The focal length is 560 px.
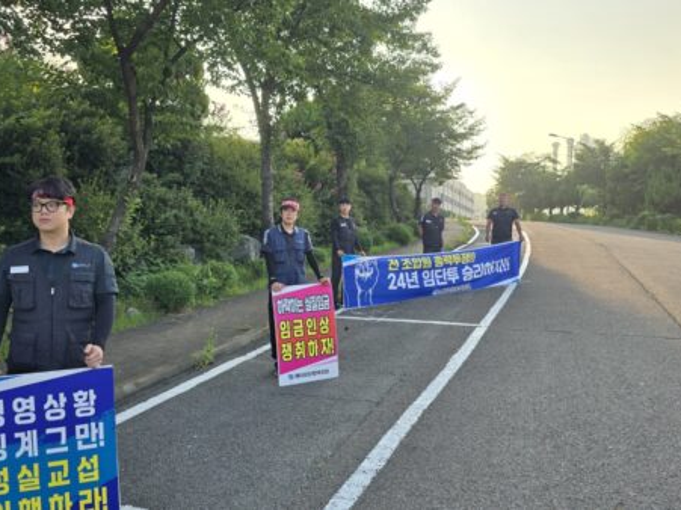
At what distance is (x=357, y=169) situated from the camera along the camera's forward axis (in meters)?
25.7

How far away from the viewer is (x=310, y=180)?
71.2 feet

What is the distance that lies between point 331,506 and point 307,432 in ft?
3.75

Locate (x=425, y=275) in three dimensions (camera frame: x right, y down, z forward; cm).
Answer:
(166, 40, 1104)

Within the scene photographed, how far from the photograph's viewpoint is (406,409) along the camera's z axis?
16.3ft

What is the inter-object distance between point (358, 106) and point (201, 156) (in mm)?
4399

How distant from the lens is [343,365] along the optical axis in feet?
21.2

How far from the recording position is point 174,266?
10.8 m

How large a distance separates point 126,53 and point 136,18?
54 centimetres

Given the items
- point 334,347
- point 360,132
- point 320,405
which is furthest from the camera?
point 360,132

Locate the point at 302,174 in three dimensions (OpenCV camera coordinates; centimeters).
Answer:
(-141, -301, 2103)

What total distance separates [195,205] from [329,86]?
455 centimetres

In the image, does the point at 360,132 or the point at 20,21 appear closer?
the point at 20,21

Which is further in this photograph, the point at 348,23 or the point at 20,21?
the point at 348,23

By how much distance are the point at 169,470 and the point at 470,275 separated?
29.4 ft

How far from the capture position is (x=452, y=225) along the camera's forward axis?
3810cm

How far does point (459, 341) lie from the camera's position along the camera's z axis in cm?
745

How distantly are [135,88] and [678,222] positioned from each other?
3541cm

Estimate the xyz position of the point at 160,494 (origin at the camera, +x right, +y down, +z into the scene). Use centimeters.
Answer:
(-113, 151, 357)

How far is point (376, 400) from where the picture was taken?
5238mm

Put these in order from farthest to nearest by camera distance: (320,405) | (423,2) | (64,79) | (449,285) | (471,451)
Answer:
(423,2) → (449,285) → (64,79) → (320,405) → (471,451)

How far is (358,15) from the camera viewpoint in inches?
496

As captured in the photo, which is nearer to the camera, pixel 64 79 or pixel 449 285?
pixel 64 79
